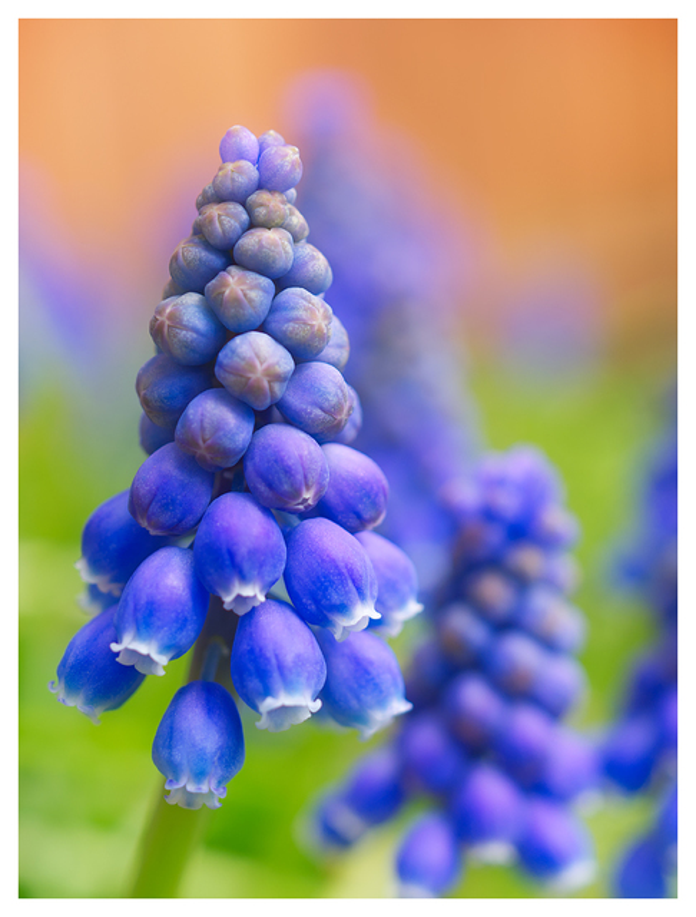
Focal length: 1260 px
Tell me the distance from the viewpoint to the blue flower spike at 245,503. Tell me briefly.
The blue flower spike at 245,503 is at a depth of 58 millimeters.
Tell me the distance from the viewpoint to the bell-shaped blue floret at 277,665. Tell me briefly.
The bell-shaped blue floret at 277,665 is at a depth of 57 millimeters.
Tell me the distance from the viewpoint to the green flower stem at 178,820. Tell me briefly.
The green flower stem at 178,820 is at a depth of 64 millimeters.
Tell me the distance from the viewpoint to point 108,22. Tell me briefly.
Point 108,22 is at a depth of 89 millimeters.
